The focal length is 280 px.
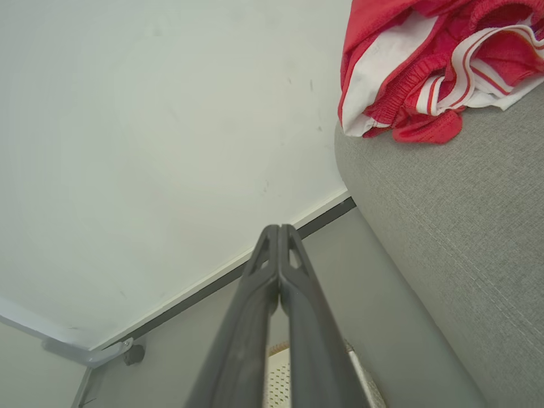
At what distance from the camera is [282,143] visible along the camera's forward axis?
2.146 feet

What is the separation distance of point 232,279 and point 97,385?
0.647 metres

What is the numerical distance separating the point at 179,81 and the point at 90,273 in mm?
615

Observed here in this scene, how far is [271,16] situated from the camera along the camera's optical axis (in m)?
0.525

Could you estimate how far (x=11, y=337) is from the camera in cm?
78.4

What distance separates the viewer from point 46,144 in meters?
0.613

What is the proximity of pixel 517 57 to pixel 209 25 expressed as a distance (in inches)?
19.19

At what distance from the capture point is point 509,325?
6.29 inches

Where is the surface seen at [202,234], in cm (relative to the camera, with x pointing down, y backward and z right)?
(8.6, -77.4, -19.6)

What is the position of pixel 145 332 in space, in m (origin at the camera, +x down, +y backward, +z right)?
(0.462, -0.975, -0.457)

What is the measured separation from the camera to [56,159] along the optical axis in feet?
2.069

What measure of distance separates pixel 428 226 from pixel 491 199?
0.056m

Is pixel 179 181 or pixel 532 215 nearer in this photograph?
pixel 532 215

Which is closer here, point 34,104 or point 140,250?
point 34,104

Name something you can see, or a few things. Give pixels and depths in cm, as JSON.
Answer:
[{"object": "clothing", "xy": [437, 68], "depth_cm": 25.2}, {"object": "seat", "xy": [522, 226], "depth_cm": 17.0}]

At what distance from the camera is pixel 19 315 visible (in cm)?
83.5

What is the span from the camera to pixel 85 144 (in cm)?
62.0

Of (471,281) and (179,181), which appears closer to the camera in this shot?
(471,281)
